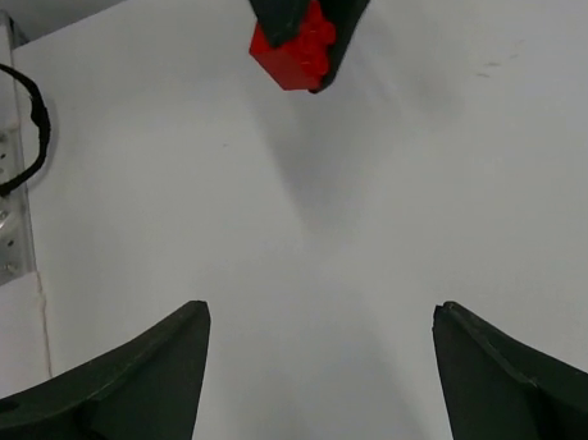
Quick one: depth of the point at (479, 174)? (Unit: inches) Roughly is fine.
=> About 17 in.
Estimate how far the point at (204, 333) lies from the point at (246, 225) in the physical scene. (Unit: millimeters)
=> About 310 mm.
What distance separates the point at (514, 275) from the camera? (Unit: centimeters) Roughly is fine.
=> About 37 cm.
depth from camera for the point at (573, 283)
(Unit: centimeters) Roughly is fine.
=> About 36 cm.
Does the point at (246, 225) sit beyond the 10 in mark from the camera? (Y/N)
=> Y.
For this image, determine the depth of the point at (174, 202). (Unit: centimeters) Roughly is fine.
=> About 49 cm.
